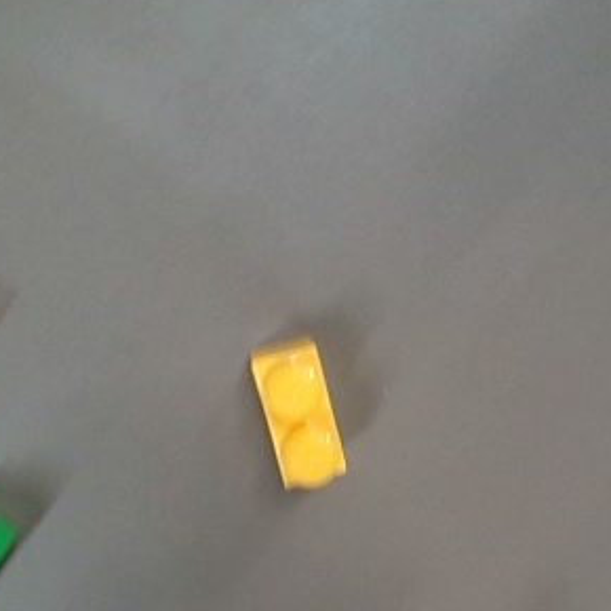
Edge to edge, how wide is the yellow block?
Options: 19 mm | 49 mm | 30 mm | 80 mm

30 mm

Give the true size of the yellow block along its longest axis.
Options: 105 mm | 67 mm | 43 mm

67 mm

